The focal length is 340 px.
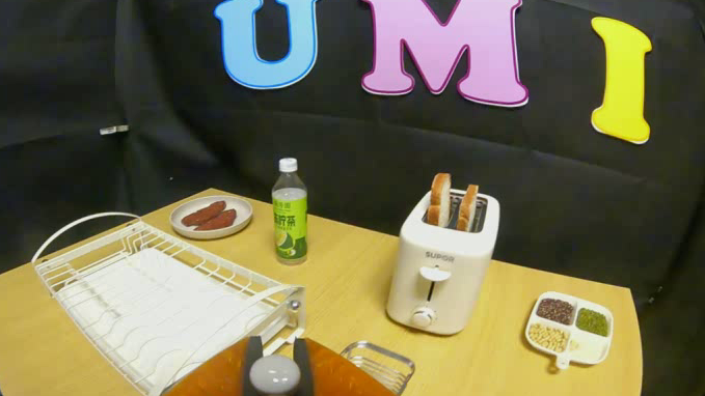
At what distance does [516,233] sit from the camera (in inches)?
27.50

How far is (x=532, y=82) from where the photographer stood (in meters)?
0.57

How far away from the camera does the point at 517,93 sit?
0.59 meters

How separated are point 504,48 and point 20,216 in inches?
51.61

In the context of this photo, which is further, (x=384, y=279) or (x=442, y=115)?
(x=442, y=115)

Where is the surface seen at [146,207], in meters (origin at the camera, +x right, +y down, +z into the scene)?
(-0.693, 0.036, 1.004)

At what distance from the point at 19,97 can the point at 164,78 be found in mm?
468

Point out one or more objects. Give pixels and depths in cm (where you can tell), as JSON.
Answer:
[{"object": "spoon", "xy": [274, 376]}, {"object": "small clear basket", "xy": [378, 364]}, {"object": "toaster", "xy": [442, 275], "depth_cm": 38.5}, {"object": "green bottle", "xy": [290, 211], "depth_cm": 54.8}, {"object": "white wire rack", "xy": [148, 302]}]

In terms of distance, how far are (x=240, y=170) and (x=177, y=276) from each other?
0.45 metres

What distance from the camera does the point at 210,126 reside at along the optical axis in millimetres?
870

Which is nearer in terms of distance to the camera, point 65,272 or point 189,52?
point 65,272

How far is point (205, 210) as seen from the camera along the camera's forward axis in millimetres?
733

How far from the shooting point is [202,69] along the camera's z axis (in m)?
0.81

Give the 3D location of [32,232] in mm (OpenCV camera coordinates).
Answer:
(-926, 114, 665)

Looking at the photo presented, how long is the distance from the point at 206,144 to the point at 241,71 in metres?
0.28

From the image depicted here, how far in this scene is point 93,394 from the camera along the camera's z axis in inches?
9.86

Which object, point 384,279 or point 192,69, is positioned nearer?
point 384,279

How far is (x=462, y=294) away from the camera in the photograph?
39.9cm
